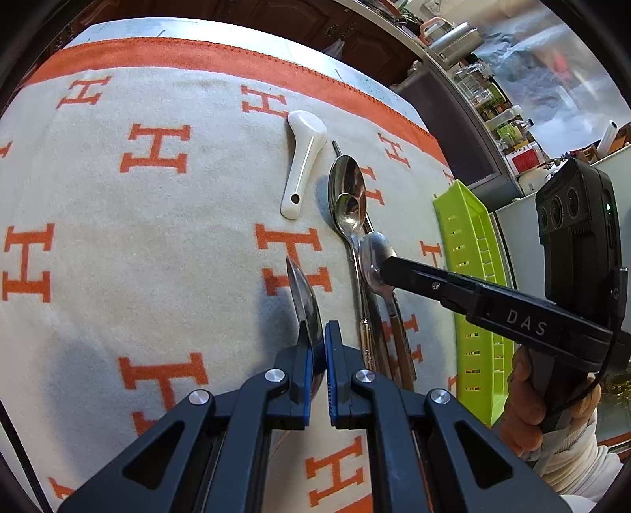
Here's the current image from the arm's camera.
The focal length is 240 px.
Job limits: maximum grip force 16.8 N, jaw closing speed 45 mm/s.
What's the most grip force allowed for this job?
16.8 N
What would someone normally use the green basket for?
It is normally used for holding or storing small items.
What's the front-to-back distance from the H-patterned cloth at x=158, y=244 to the point at x=488, y=247, relative to the camera, in centimeters? Just the number.
19.3
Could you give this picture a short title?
Gripper over kitchen utensils
Is the point at x=400, y=192 at a shallower depth than the steel spoon at x=302, y=296?
no
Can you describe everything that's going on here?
A dark two-jawed gripper reaches over a cream cloth printed with orange letters, where several metal utensils and a white spoon lie beside a green plastic basket. On the right, a hand holds another device with a black arm marked DAS. Wooden cabinets and a cluttered kitchen counter are visible in the background.
